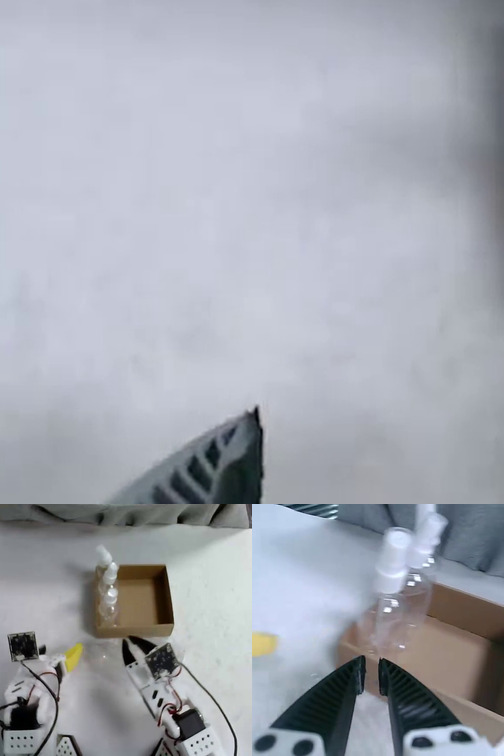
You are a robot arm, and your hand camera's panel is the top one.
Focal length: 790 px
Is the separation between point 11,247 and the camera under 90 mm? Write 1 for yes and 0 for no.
0
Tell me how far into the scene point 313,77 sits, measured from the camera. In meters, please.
0.256 m or so.
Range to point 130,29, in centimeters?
It's 26.6 cm away.
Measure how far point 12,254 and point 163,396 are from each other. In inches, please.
Straight line: 2.3 in.
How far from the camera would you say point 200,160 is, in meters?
Depth: 0.236 m.
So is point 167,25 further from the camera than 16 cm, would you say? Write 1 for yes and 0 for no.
1
